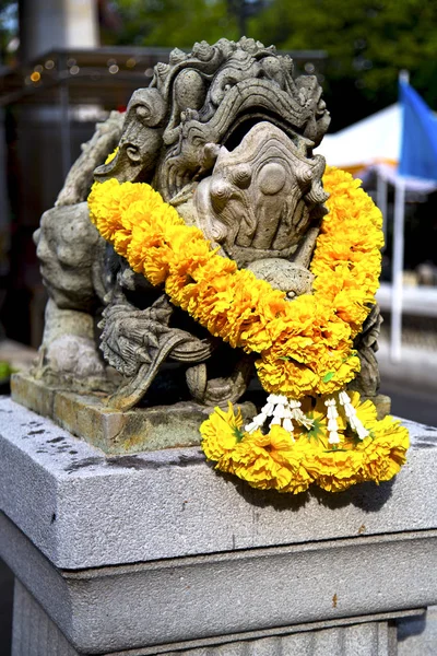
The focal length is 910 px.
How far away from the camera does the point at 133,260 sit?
2.87 meters

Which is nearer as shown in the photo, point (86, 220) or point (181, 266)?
point (181, 266)

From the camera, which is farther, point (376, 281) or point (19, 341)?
point (19, 341)

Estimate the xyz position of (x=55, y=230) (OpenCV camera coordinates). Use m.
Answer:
(-0.64, -0.38, 3.55)

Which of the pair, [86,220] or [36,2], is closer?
[86,220]

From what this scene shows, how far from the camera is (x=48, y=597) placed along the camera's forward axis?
2893 mm

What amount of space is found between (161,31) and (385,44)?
23.4 ft

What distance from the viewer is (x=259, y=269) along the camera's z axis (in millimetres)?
2867

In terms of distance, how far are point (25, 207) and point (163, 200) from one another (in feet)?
37.2

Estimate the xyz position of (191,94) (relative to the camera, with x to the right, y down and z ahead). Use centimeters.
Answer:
(-9, -75, 293)

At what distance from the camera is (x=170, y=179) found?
302 centimetres

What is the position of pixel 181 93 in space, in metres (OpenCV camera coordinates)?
(-0.12, -0.76, 2.93)

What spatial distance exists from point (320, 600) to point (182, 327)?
3.23ft

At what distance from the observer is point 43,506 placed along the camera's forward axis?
108 inches

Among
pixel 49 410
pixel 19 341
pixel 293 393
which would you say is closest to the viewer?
pixel 293 393

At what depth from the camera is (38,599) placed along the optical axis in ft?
9.88

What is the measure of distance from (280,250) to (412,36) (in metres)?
21.9

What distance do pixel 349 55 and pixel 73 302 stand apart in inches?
860

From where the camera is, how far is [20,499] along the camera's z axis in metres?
3.00

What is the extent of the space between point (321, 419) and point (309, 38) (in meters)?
22.6

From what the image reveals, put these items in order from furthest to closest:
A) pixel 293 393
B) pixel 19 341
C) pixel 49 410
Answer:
1. pixel 19 341
2. pixel 49 410
3. pixel 293 393

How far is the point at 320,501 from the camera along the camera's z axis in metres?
2.84

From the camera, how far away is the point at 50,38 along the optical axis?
1441 cm
